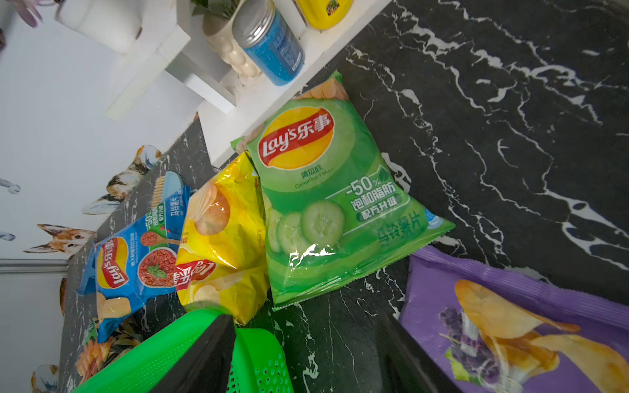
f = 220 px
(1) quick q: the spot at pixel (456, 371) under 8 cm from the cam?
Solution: No
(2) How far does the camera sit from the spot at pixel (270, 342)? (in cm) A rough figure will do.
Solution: I'd say 24 cm.
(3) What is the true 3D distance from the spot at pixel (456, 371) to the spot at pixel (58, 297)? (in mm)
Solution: roughly 1036 mm
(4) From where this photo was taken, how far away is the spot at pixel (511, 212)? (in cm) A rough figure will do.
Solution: Maybe 18 cm.
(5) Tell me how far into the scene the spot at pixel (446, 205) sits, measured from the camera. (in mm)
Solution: Close to 209 mm.
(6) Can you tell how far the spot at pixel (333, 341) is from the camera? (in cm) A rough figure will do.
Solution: Close to 23 cm.
